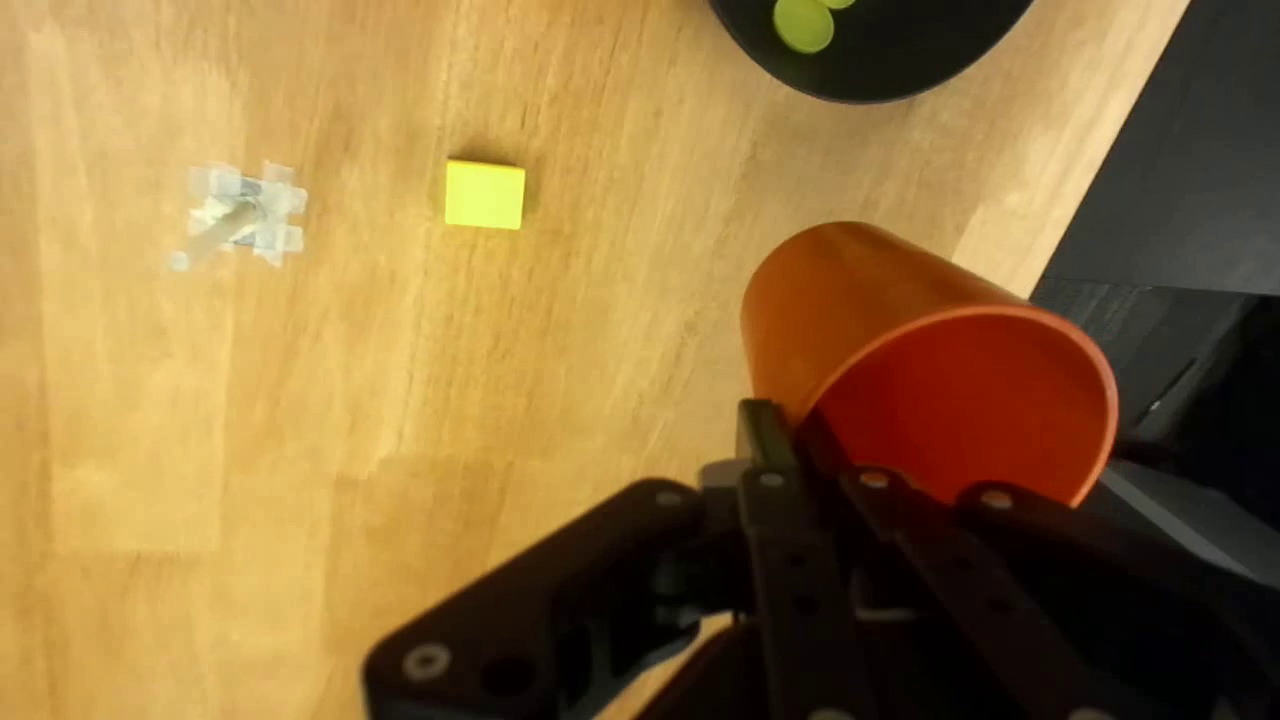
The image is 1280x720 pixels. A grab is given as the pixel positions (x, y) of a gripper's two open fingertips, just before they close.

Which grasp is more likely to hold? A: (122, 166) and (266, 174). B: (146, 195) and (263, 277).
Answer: B

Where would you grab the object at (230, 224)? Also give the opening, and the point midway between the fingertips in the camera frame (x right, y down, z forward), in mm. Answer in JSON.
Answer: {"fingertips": [[166, 252], [251, 250]], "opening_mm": 29, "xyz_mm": [-164, -43, 278]}

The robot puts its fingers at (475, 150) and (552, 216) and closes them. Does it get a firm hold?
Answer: No

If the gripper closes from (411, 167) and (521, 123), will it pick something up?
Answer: No

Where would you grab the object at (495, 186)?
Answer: [[421, 179], [540, 187]]

